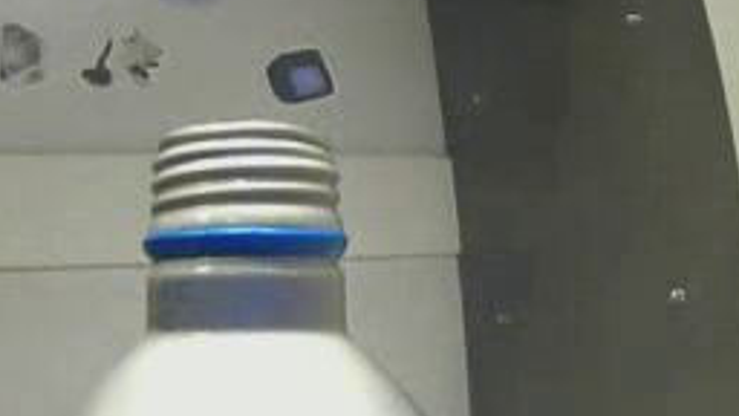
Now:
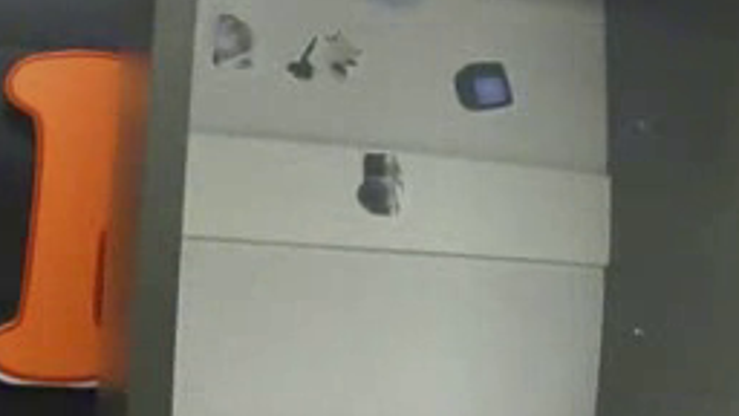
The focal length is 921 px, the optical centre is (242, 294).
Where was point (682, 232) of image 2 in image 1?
[532, 203]
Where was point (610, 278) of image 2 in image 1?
[462, 267]
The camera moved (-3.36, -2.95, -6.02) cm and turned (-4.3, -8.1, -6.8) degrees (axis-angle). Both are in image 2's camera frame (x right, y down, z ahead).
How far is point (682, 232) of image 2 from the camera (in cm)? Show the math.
In image 1: (532, 203)
Lens distortion: too large to triangulate
Estimated depth ≈ 56.4 cm
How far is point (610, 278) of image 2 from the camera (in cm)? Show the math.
In image 1: (462, 267)
Lens distortion: too large to triangulate
Estimated depth ≈ 64.6 cm
